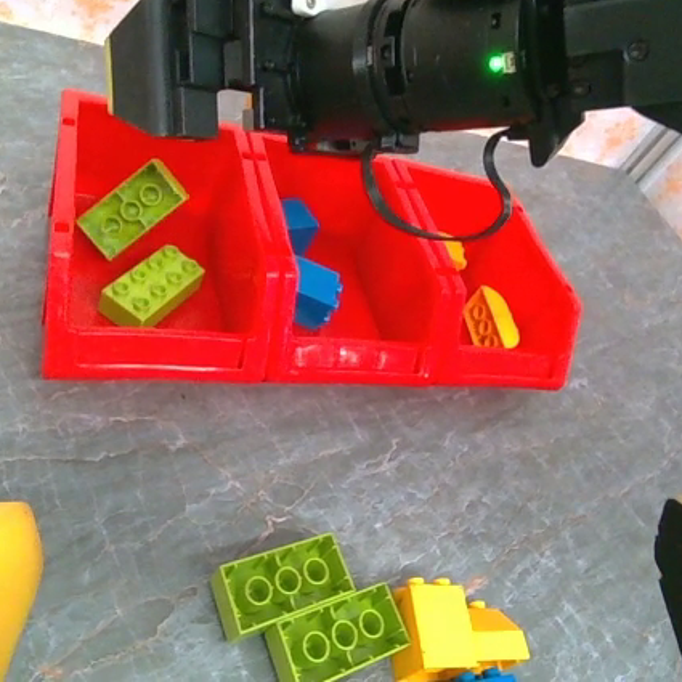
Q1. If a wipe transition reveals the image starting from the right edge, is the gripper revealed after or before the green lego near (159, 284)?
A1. before

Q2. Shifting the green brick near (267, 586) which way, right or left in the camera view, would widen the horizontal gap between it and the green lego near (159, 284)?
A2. right

